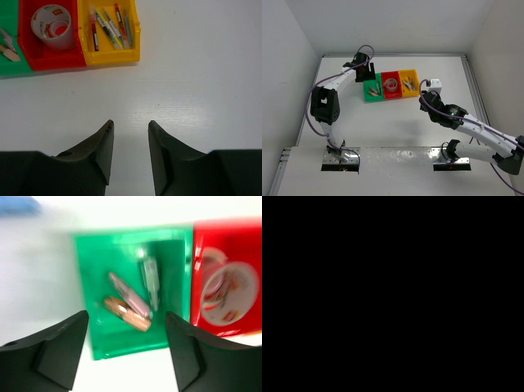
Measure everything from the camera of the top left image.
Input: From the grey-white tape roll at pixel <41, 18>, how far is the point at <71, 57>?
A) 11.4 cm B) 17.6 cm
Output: A
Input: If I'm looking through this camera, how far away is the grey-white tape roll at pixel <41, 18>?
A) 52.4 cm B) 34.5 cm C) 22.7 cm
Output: B
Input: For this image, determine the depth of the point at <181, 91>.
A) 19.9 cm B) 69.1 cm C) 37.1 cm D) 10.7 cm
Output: C
